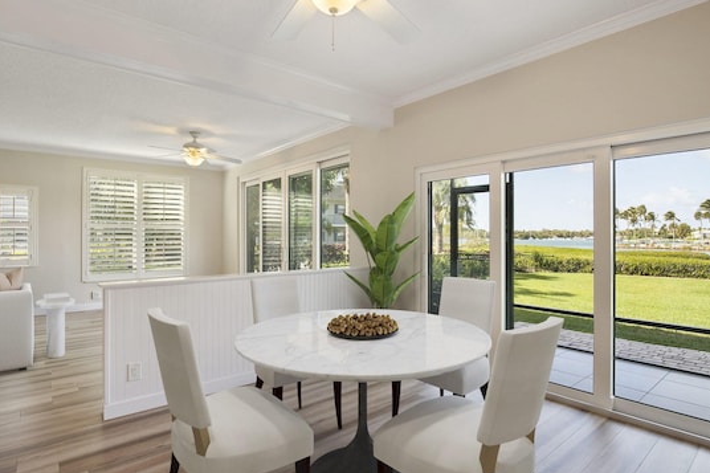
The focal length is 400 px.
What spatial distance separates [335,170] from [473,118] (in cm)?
225

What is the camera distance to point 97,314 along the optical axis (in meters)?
6.45

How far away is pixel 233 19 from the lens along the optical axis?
2.62 meters

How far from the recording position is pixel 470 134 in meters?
3.43

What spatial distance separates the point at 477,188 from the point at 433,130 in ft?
2.43

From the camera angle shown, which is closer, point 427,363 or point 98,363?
point 427,363

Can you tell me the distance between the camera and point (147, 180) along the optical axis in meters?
7.32

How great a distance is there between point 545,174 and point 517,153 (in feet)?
0.89

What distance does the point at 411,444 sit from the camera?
1.50 m

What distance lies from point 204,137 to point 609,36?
493 centimetres

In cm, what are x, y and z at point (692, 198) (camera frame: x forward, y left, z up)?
(239, -214, 24)

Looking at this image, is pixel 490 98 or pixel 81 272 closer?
pixel 490 98

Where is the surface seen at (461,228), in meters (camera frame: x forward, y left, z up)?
(3.64, -1.00, 0.08)

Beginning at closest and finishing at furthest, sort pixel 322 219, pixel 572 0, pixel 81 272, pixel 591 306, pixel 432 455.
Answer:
pixel 432 455, pixel 572 0, pixel 591 306, pixel 322 219, pixel 81 272

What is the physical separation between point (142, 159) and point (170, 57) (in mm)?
4948

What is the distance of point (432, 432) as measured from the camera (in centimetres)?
155

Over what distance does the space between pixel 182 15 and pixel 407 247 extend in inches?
98.9

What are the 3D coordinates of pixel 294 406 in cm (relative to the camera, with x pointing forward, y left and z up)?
(301, 44, -125)

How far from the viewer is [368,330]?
1.97 metres

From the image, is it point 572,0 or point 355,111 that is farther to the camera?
point 355,111

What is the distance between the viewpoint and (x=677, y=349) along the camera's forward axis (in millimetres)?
2541

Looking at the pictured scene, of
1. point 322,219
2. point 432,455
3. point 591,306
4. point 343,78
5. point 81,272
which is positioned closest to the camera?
point 432,455

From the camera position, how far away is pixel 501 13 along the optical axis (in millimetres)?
2470
